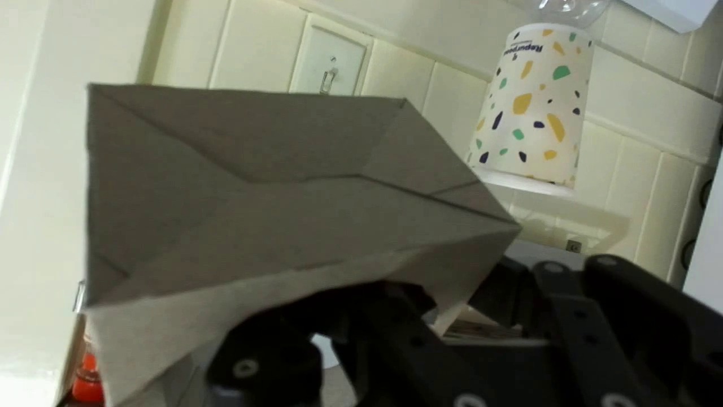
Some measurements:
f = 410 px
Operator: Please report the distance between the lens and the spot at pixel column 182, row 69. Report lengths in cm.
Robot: 44.2cm
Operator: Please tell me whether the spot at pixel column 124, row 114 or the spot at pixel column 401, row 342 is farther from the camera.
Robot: the spot at pixel column 124, row 114
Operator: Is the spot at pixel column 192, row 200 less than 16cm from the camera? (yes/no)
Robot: yes
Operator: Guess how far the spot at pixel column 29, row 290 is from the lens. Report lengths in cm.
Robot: 41.8cm
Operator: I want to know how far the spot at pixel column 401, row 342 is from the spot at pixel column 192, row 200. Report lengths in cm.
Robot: 6.4cm
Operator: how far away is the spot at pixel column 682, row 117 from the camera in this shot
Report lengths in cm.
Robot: 64.9cm
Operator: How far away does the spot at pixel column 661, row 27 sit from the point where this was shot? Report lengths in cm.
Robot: 62.4cm
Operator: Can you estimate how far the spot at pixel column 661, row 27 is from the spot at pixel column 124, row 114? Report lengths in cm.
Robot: 75.7cm
